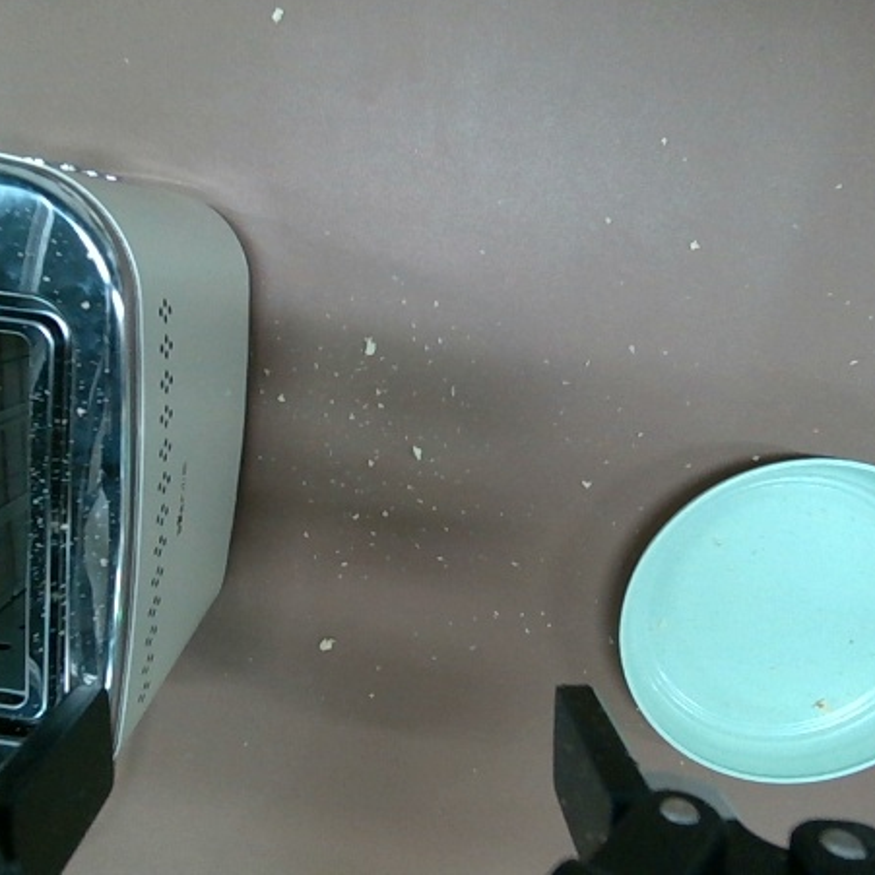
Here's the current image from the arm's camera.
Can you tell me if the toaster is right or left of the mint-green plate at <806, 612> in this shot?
Left
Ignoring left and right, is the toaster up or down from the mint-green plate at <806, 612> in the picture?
Up
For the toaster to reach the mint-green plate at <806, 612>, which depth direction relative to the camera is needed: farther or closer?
Farther
